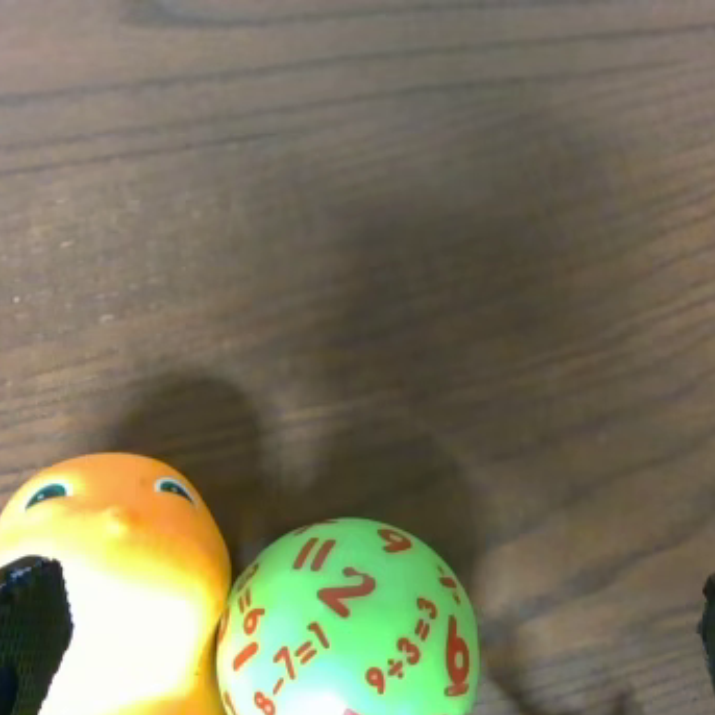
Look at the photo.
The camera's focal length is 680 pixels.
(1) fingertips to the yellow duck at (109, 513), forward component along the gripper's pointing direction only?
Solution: 5.6 centimetres
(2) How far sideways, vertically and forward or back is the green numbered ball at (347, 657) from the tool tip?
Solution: 0.7 centimetres to the left / 4.4 centimetres down / 3.4 centimetres forward
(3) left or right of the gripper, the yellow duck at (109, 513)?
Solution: Left
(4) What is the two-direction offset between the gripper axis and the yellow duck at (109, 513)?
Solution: 6.3 centimetres to the left / 2.3 centimetres down
